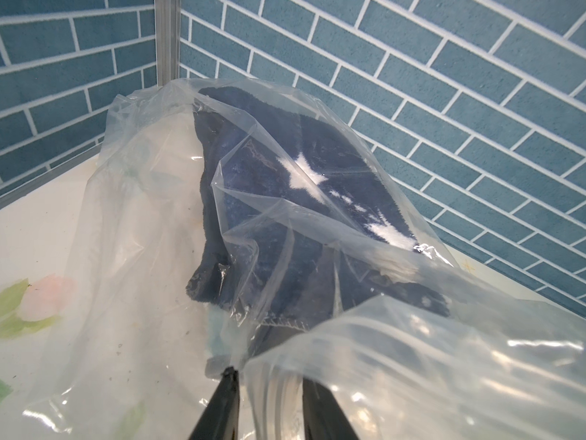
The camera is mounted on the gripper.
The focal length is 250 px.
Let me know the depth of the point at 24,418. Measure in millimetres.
155
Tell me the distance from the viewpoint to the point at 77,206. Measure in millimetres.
276
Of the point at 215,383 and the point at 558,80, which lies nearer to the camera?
point at 215,383
